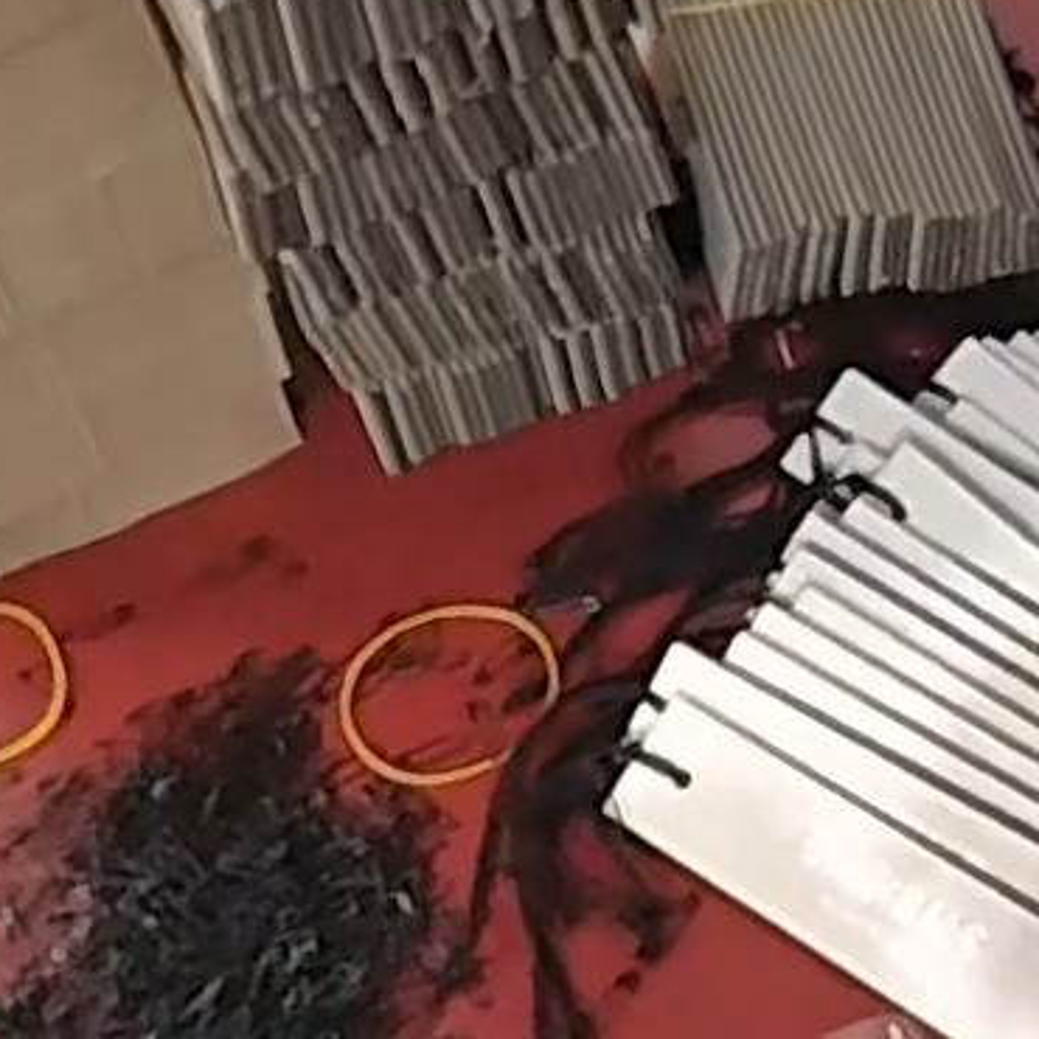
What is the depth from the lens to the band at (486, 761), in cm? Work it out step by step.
Edges: (335, 694), (561, 693)
True size across the line of sight ≈ 5.6 cm
Apparent size = sqrt((561 - 335)^2 + (694 - 693)^2) = 226 px
Focal length ≈ 1720 px
Distance from the camera = focal length * true size / apparent size = 1720 * 5.6 / 226 = 42.6 cm
